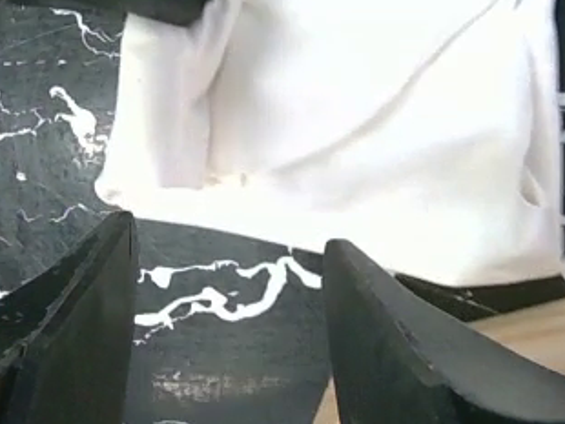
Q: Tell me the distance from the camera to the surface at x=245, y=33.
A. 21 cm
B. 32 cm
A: A.
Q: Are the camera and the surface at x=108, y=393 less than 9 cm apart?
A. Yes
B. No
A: B.
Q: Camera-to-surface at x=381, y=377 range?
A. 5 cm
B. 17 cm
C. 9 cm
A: C.
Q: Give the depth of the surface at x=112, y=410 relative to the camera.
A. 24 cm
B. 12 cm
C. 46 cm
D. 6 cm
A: B.
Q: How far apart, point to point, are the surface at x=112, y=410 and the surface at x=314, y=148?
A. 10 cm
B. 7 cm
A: A.
